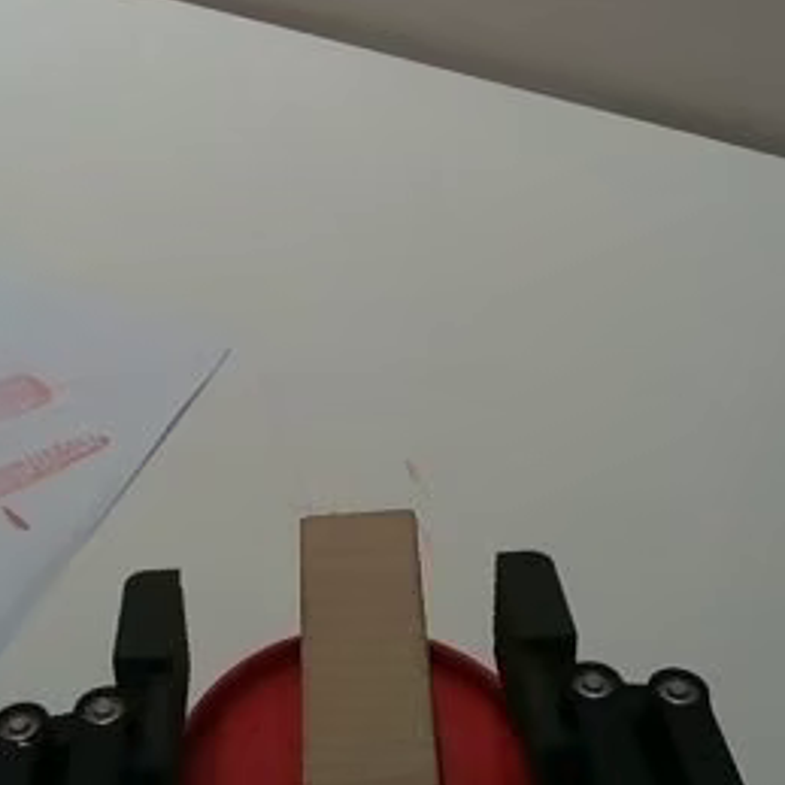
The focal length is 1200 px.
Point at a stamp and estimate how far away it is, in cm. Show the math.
Location: (365, 686)
Opposite edges: (300, 688), (430, 676)
Apparent size = √((430 - 300)² + (688 - 676)²) = 131 px
True size ≈ 1.6 cm
Depth = focal length × true size / apparent size = 1200 × 1.6 / 131 = 14.7 cm
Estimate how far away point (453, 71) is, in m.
0.390
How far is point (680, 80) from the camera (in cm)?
35.6
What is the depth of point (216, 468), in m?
0.258
